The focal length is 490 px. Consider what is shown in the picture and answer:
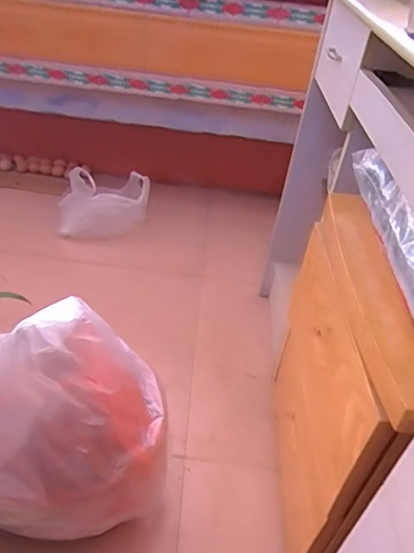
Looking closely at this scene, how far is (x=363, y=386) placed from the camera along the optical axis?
0.518 meters

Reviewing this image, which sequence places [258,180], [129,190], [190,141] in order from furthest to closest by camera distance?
[258,180] → [190,141] → [129,190]

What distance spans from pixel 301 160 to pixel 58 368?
82.2 centimetres

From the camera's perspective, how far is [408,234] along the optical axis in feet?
1.895

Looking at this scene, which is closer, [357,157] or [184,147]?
[357,157]

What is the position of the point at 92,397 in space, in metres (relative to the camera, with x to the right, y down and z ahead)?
(-0.152, 0.161, 0.628)

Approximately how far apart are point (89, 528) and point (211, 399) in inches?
19.17

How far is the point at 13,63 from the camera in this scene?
1.539 m

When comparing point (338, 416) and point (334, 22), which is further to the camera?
point (334, 22)

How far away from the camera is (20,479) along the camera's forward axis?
59.1 cm

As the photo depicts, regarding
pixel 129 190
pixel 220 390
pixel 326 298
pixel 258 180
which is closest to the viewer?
pixel 326 298

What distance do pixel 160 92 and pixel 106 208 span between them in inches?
16.00

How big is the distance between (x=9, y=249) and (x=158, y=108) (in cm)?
70.2

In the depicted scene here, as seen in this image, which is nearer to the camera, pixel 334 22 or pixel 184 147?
pixel 334 22

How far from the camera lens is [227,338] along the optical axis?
1310 millimetres

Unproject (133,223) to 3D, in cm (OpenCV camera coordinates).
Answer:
(-25.0, -17.7, 164.9)

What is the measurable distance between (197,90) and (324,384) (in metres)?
1.177

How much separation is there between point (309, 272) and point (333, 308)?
0.500 ft

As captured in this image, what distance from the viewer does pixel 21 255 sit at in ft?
5.048

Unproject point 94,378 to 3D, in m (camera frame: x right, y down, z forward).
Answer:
(-0.153, 0.138, 0.643)

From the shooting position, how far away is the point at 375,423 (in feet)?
1.574

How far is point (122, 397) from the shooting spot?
644 millimetres

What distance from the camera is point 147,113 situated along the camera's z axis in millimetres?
1775
